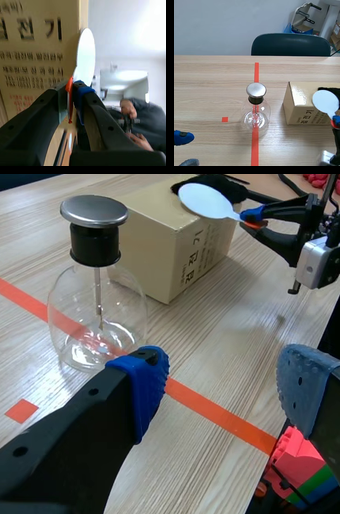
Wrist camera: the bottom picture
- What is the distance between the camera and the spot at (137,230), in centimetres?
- 36.1 centimetres
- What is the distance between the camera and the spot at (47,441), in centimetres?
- 7.8 centimetres
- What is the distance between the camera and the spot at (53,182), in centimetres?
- 62.5 centimetres
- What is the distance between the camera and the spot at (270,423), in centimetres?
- 29.9 centimetres
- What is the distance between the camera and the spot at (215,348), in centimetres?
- 36.3 centimetres
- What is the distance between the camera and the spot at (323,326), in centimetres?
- 40.7 centimetres
